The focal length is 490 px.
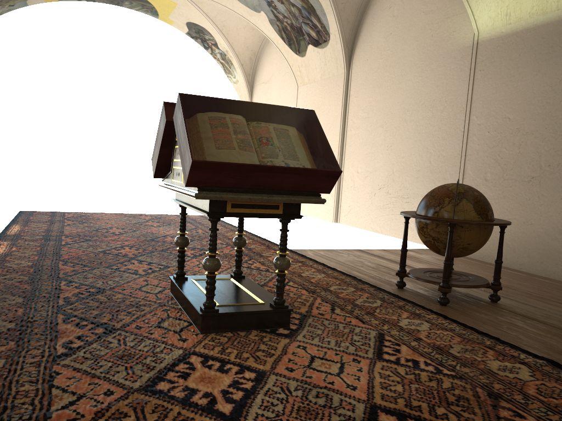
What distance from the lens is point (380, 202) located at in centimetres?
1197

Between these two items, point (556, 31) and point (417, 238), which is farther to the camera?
point (417, 238)

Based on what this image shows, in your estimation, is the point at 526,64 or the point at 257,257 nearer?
the point at 257,257

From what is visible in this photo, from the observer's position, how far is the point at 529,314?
17.7 feet

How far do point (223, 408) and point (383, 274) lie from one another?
460cm

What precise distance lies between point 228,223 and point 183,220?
667 centimetres

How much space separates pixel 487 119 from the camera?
8853 mm

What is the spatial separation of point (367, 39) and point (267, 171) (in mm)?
10176

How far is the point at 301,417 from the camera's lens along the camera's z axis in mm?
2739

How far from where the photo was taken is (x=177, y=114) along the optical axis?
13.1 feet

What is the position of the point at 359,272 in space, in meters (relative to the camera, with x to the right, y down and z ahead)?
(1.13, 0.76, 7.06)

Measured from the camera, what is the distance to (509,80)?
27.6 feet

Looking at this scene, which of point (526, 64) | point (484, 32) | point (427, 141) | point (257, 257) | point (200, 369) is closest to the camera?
point (200, 369)

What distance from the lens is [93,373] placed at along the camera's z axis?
3.11m

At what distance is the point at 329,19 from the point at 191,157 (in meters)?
10.8

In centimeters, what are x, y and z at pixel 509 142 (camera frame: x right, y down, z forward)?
(394, -135, 839)

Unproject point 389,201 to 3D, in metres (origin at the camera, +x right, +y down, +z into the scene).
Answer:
(2.59, -0.45, 11.64)

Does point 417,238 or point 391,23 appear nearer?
point 417,238

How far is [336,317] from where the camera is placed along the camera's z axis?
469 centimetres

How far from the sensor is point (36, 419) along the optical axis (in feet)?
8.27

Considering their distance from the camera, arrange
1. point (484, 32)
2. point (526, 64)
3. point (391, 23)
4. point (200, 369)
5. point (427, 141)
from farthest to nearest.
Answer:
point (391, 23) > point (427, 141) > point (484, 32) > point (526, 64) > point (200, 369)

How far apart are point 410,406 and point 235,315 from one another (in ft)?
5.39

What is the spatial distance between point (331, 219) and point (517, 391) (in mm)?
10791
